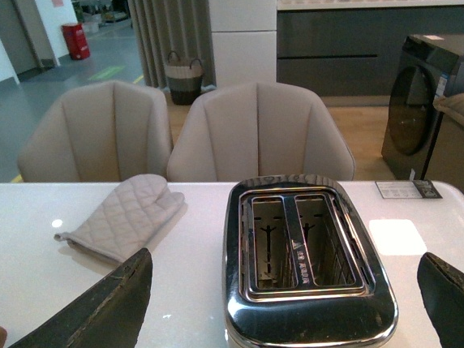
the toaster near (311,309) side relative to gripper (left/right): Right
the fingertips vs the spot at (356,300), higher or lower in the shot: Higher
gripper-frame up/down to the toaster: Down 14.9 cm
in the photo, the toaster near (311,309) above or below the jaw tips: Below
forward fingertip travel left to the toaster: 10.4 cm
